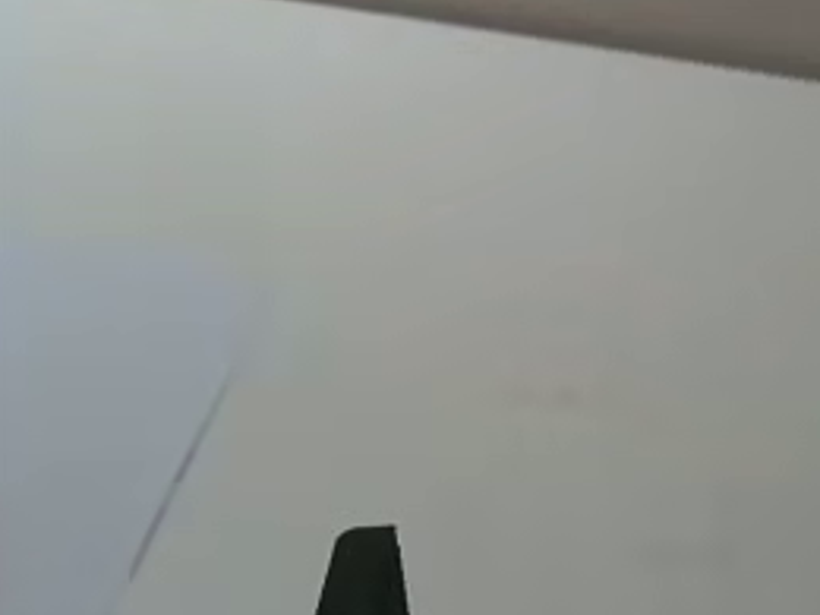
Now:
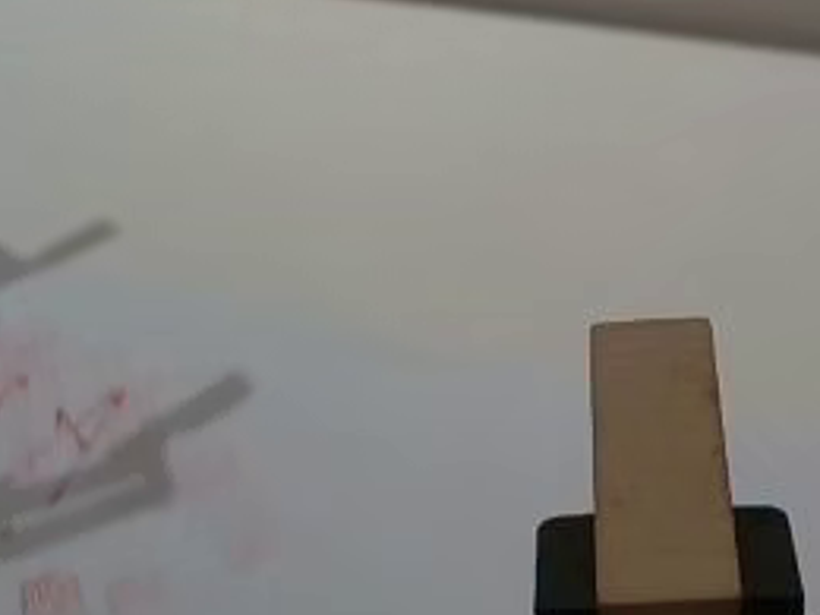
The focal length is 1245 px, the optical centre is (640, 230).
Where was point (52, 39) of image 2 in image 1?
out of view
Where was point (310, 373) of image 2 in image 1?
out of view
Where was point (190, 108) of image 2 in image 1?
out of view
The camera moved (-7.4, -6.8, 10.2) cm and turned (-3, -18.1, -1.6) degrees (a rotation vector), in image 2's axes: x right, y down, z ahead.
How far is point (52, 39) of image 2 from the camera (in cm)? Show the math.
Same point in image 1: out of view, so can't triangulate
Depth ≈ 40.2 cm
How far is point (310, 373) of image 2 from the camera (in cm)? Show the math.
Same point in image 1: out of view, so can't triangulate
Depth ≈ 30.7 cm
